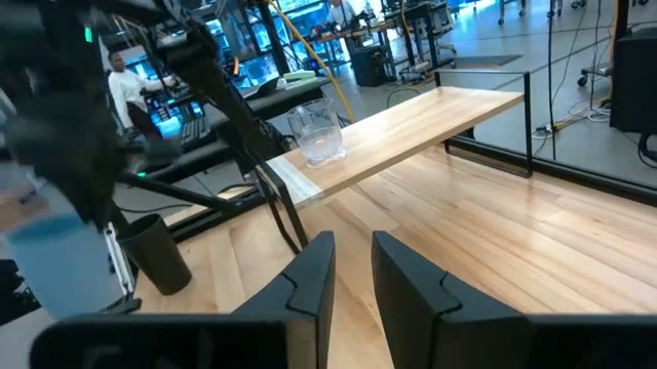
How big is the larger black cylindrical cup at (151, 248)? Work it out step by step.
Actual span ≈ 14.1 cm
Edges: (134, 222), (179, 289)
Span in the image = √((179 − 134)² + (289 − 222)²) = 81 px
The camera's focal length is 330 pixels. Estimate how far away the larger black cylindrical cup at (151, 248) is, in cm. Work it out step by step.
Depth = focal length × actual span / span in the image = 330 × 14.1 / 81 = 57.4 cm
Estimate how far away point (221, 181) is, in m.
1.00
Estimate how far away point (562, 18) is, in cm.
409.5
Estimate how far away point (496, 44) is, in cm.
399.6
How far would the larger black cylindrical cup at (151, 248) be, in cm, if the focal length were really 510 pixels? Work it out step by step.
Depth = focal length × actual span / span in the image = 510 × 14.1 / 81 = 88.8 cm
